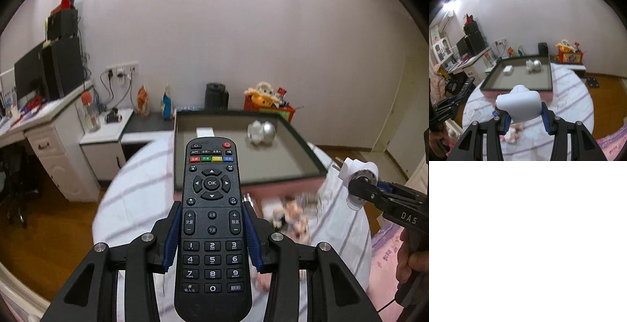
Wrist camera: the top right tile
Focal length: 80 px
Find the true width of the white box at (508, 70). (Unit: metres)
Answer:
About 0.052 metres
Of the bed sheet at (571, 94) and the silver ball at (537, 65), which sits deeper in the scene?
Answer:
The silver ball
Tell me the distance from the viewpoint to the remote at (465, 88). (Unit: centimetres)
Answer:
About 16.7 centimetres
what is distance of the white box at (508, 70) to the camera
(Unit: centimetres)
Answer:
About 37.3 centimetres
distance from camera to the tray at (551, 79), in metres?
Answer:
About 0.236 metres
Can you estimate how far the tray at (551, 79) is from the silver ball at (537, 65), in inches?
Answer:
About 4.9 inches
